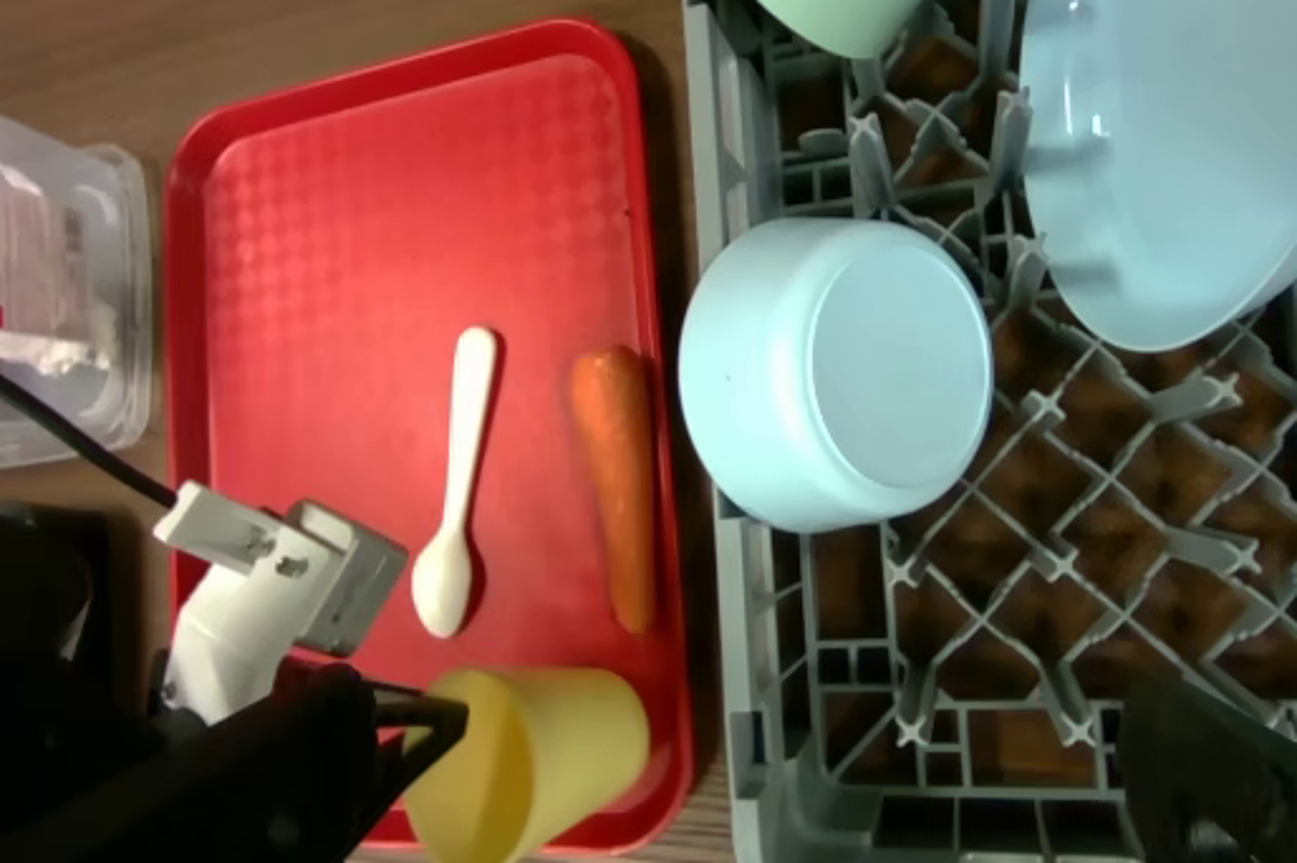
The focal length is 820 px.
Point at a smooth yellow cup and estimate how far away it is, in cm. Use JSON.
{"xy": [546, 758], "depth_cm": 31.4}
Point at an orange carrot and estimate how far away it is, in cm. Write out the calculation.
Position in the image: (609, 397)
Opposite edges: (603, 348), (636, 631)
Apparent span = sqrt((636 - 603)**2 + (631 - 348)**2) = 285 px
Physical span ~ 13.1 cm
Distance = focal length * physical span / apparent span = 820 * 13.1 / 285 = 37.7 cm
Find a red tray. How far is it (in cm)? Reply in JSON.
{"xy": [407, 198], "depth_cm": 44.6}
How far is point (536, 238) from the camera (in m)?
0.423
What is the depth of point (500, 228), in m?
0.429
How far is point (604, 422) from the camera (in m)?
0.371
